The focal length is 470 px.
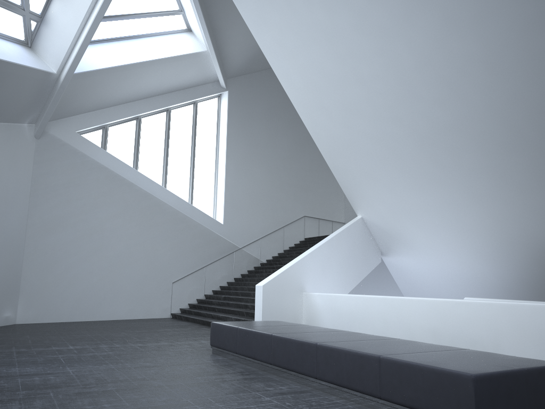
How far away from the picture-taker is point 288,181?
22.8 metres

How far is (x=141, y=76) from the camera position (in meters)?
16.2

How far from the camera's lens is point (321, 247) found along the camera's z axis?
14.2 meters

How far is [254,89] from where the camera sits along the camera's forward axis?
71.4ft

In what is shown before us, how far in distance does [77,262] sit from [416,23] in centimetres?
1218

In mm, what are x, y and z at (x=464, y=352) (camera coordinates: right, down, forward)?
(2206, 1698, 5426)

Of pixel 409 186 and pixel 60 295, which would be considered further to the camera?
pixel 60 295

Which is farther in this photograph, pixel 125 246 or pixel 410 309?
pixel 125 246

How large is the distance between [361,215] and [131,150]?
28.8 feet

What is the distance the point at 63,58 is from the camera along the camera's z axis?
12.9 m

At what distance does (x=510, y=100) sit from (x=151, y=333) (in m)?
9.63

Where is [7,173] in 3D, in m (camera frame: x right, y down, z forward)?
(-7.38, -0.87, 13.16)

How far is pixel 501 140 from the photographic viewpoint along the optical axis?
9.14 meters

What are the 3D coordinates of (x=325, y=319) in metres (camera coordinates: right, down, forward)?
(1.37, 2.95, 12.09)

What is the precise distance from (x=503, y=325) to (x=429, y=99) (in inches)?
180

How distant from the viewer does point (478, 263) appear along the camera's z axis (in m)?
13.3

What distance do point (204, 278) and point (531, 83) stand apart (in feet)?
45.4

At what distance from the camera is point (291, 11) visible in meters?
10.7

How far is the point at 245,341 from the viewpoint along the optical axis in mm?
7640

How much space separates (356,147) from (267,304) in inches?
197

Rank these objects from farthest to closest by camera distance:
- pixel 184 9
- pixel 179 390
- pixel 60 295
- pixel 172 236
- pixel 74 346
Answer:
pixel 172 236 → pixel 184 9 → pixel 60 295 → pixel 74 346 → pixel 179 390

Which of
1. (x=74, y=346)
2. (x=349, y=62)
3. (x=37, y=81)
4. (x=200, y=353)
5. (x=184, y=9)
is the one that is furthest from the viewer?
(x=184, y=9)

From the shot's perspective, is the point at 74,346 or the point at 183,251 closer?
the point at 74,346
